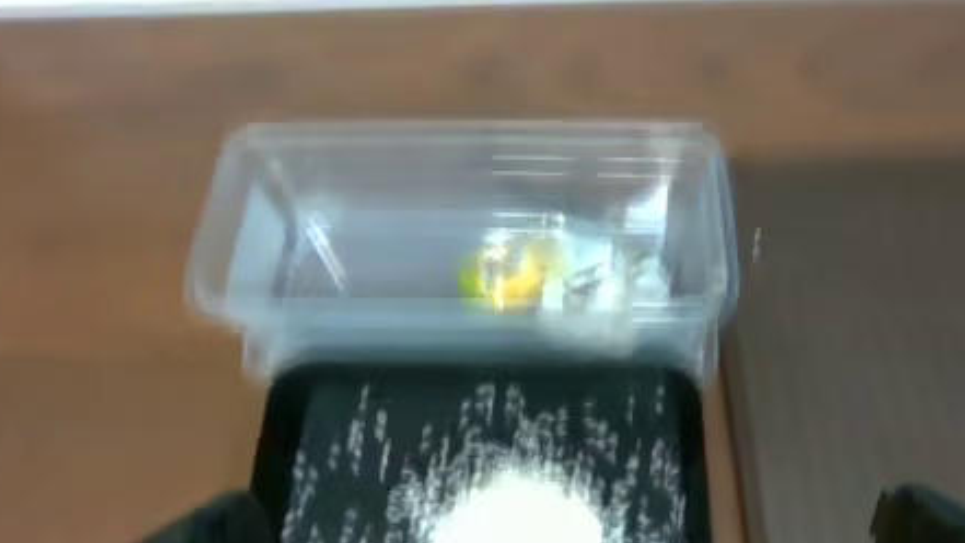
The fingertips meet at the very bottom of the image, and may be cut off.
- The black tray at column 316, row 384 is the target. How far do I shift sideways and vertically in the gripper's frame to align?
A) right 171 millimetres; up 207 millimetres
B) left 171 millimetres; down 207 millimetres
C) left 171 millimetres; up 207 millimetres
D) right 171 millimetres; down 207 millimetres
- B
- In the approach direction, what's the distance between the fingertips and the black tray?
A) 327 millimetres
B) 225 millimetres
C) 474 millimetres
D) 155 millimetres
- A
